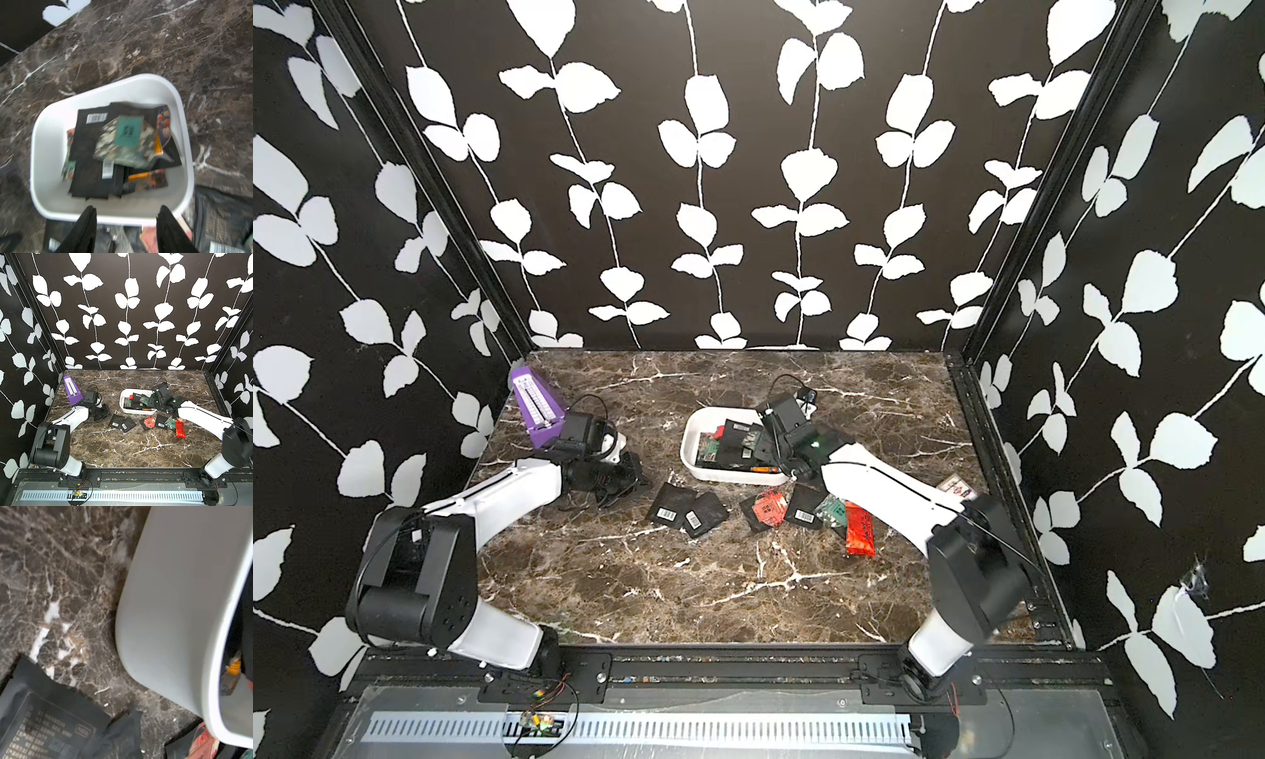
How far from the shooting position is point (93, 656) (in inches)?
6.61

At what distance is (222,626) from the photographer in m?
0.12

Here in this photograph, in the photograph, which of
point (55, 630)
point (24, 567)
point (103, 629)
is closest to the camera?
point (24, 567)

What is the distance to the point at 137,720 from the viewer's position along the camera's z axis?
21.2 centimetres

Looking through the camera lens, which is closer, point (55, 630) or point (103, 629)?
point (55, 630)

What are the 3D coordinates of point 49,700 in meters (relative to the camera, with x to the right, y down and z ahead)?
(-0.040, 0.033, 0.146)

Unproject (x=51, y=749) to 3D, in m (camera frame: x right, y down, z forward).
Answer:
(-0.041, 0.061, 0.154)

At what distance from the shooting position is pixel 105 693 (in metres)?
0.18

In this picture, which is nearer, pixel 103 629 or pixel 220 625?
pixel 220 625

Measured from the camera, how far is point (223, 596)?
12.5 cm

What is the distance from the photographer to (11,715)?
128 mm

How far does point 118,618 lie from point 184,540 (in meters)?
0.05

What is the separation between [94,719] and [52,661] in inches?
1.95

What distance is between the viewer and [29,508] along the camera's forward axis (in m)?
0.12

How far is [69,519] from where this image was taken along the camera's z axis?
0.451 ft

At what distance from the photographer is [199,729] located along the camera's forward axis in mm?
287

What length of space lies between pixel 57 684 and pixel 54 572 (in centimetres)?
5.4

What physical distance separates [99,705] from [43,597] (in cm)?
7.8

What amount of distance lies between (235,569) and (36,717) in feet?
0.34

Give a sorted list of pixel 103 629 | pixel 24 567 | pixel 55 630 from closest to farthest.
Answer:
pixel 24 567 → pixel 55 630 → pixel 103 629

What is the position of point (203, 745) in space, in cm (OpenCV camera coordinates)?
(6.6, 9.9, 29.6)

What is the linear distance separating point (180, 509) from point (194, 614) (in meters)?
0.05
